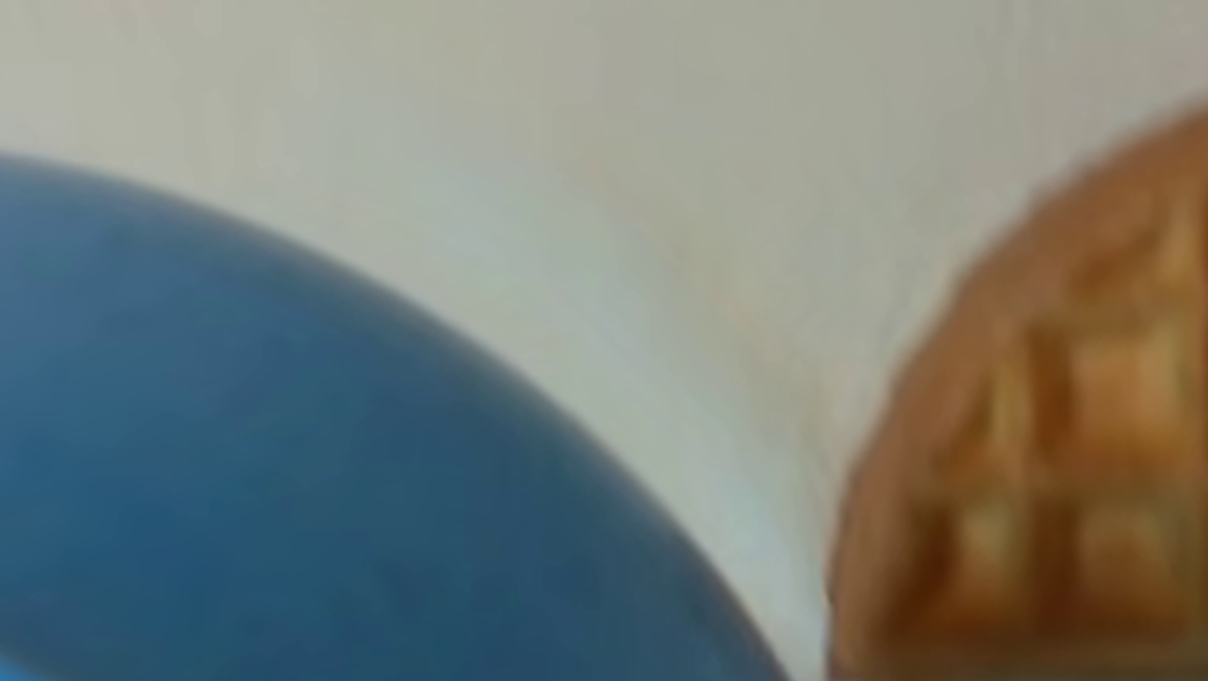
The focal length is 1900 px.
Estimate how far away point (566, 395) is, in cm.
29.3
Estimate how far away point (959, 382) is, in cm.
25.9
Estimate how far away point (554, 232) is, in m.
0.29
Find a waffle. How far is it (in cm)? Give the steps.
Location: (1134, 467)
Endpoints: (1126, 151), (1126, 673)
Size in the image = 673 − 151 = 522 px
True size ≈ 7.1 cm
Distance = focal length × true size ÷ size in the image = 1900 × 7.1 ÷ 522 = 25.8 cm
